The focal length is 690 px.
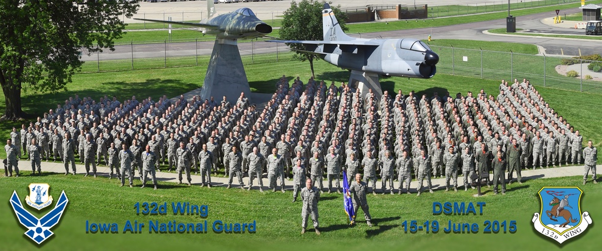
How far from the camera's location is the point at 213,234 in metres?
17.6

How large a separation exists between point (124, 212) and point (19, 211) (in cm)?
272

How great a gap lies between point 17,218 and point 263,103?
18.5 meters

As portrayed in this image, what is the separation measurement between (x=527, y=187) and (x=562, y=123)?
17.2 ft

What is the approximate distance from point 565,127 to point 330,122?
845cm

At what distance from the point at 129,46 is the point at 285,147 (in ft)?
108

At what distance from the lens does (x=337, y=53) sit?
34219 mm

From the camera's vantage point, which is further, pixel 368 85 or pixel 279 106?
pixel 368 85

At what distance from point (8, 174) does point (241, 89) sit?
1279 centimetres

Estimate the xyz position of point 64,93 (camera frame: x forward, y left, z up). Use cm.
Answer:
(3744, 1278, 171)

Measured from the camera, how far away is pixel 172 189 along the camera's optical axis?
70.3 feet

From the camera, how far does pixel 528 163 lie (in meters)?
24.1

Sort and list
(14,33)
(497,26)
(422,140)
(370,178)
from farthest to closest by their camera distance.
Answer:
1. (497,26)
2. (14,33)
3. (422,140)
4. (370,178)

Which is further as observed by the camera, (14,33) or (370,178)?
(14,33)

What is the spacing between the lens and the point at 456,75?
133ft

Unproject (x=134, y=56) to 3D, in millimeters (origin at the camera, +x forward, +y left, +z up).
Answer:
(48000, 11548, 4754)

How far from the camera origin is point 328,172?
21.1 meters

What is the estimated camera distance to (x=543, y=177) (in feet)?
74.7

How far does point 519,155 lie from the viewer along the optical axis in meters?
21.9

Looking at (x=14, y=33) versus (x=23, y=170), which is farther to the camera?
(x=14, y=33)

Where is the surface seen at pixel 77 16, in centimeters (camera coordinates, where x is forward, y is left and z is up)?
(3152, 1015, 497)

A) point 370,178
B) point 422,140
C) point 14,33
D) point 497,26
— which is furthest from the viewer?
point 497,26

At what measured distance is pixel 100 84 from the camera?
40.2m
